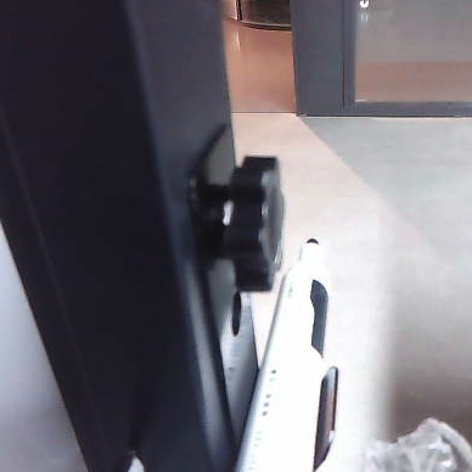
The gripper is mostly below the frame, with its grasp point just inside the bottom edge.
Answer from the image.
vertical distance from gripper axis to the dark knob at <254, 228> (gripper frame)?
38 mm up in the wrist view.
Along the tool's pointing axis, how far past the tip is the dark knob at <254, 228>?
Something like 14 mm.
